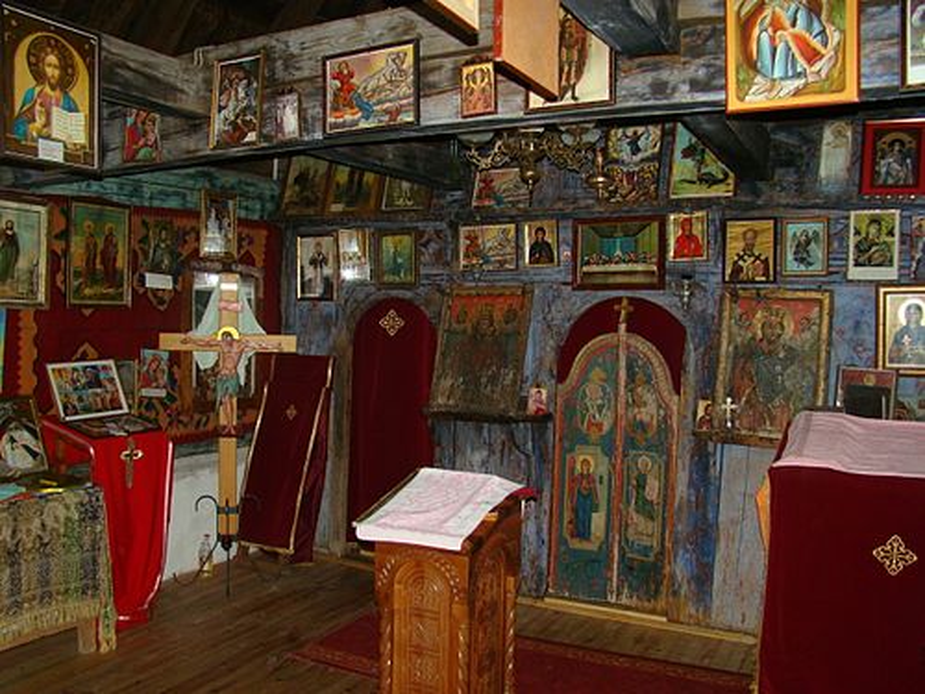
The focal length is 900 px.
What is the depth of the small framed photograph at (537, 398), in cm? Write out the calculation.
Edge pixels: (537, 384), (537, 416)
Actual size ~ 22.7 cm
Size in pixels = 416 - 384 = 32 px
Distance = focal length * actual size / size in pixels = 900 * 22.7 / 32 = 638.4 cm
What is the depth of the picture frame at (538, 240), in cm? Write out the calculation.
Edge pixels: (541, 220), (541, 267)
Actual size ~ 33.7 cm
Size in pixels = 267 - 220 = 47 px
Distance = focal length * actual size / size in pixels = 900 * 33.7 / 47 = 645.3 cm
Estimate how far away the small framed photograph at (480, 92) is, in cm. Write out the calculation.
Edge pixels: (477, 61), (479, 116)
Actual size ~ 21.6 cm
Size in pixels = sqrt((479 - 477)**2 + (116 - 61)**2) = 55 px
Distance = focal length * actual size / size in pixels = 900 * 21.6 / 55 = 353.5 cm
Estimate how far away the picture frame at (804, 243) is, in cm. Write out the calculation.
Edge pixels: (803, 217), (803, 276)
Actual size ~ 36.4 cm
Size in pixels = 276 - 217 = 59 px
Distance = focal length * actual size / size in pixels = 900 * 36.4 / 59 = 555.3 cm
